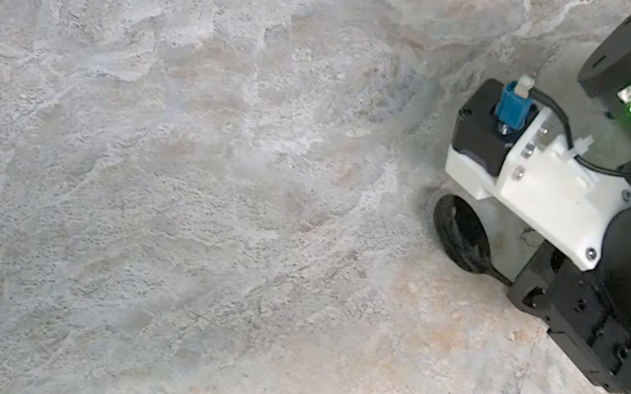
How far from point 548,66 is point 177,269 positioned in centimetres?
30.9

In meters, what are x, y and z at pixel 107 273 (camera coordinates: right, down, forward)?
(-0.114, 0.042, 0.342)

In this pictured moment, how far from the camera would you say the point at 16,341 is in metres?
0.33

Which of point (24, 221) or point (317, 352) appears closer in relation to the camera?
point (317, 352)

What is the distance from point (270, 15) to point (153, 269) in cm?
19.1

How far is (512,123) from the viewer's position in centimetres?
26.1

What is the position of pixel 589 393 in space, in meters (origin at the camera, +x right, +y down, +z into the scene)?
(0.177, 0.120, 0.321)

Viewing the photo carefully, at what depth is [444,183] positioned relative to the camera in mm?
375

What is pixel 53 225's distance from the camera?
352mm

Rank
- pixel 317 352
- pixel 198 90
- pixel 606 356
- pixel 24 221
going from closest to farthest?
pixel 606 356 → pixel 317 352 → pixel 24 221 → pixel 198 90

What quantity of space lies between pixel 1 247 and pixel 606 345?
0.34 m

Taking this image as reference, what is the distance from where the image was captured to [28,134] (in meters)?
0.37

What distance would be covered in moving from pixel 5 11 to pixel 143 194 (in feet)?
0.49

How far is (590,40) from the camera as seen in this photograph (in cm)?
43.4

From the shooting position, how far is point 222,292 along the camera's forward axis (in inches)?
13.35

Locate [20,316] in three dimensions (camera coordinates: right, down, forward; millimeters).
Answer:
(-154, 62, 331)

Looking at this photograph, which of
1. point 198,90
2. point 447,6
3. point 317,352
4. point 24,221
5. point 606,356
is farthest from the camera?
point 447,6

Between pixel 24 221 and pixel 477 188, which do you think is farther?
pixel 24 221

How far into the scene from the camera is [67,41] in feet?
1.32

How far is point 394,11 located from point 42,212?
0.886 ft

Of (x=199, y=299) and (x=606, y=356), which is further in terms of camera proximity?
(x=199, y=299)

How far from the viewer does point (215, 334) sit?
1.080ft

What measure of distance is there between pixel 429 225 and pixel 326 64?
0.437 feet
